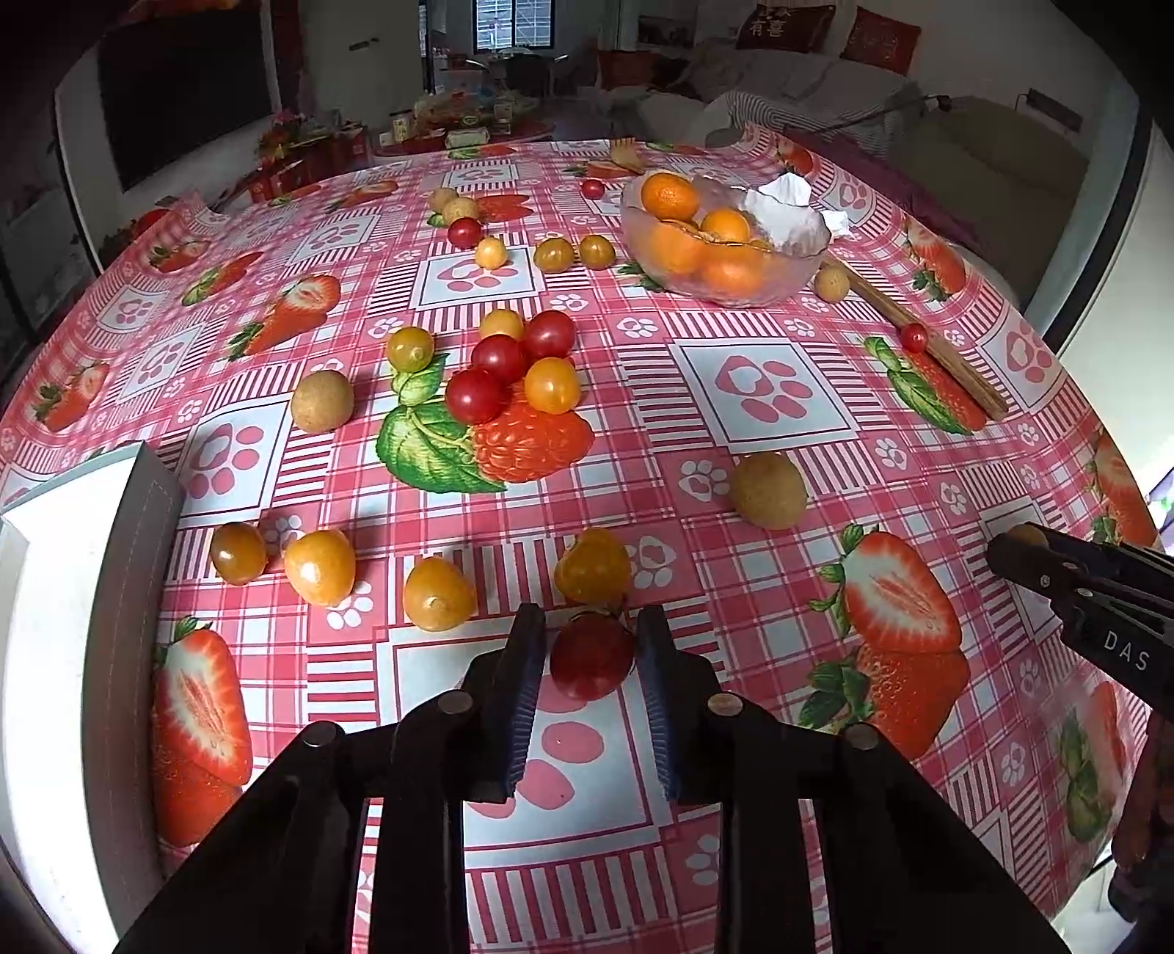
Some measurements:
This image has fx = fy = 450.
**4.9 cm: is the glossy red tomato near [593, 654] wider than that? Yes or no?**
No

**Can you see whether the long wooden utensil near [960, 369] or the glossy red tomato near [593, 654] is farther from the camera?**
The long wooden utensil

**What is the direct line distance between the long wooden utensil near [960, 369] and the glossy red tomato near [593, 654]? Use cm.**
Roughly 28.4 cm

